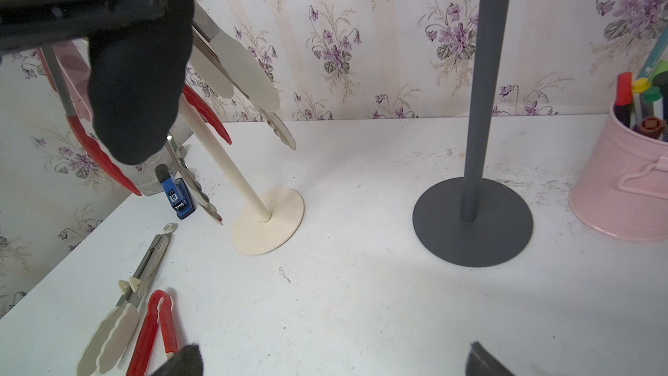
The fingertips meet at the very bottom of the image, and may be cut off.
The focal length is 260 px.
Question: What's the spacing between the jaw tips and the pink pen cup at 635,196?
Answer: The straight-line distance between the gripper tips and the pink pen cup at 635,196 is 33.2 cm.

